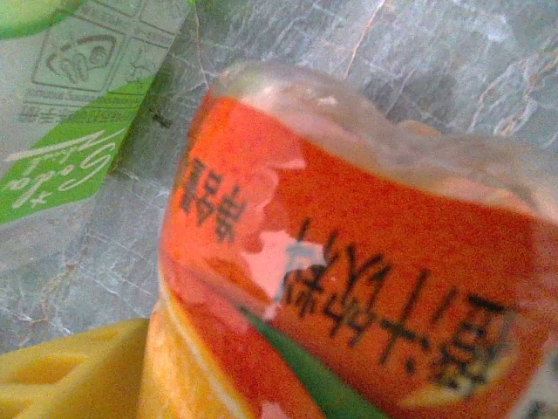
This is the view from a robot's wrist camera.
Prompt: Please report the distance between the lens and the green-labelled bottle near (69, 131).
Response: Roughly 2.8 inches

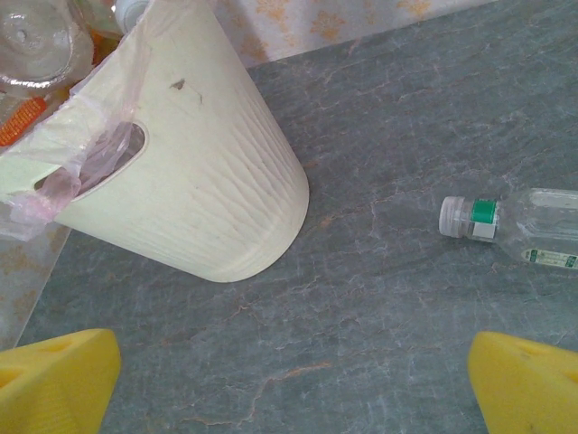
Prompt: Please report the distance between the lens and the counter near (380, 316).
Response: Roughly 14.5 inches

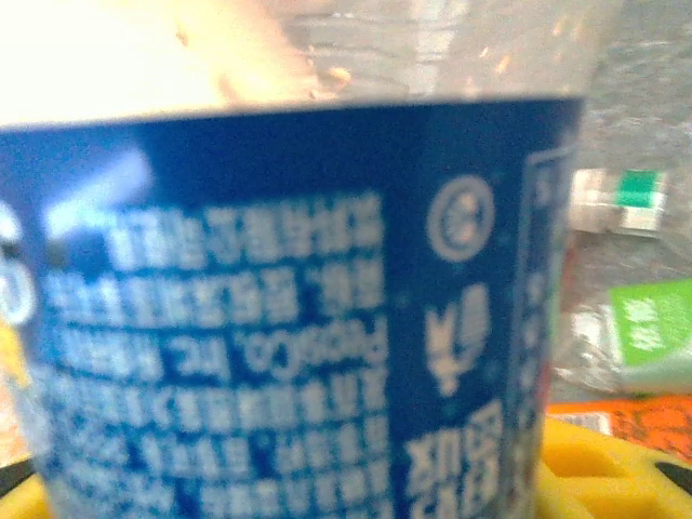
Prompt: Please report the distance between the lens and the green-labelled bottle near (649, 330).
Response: Roughly 8.2 inches

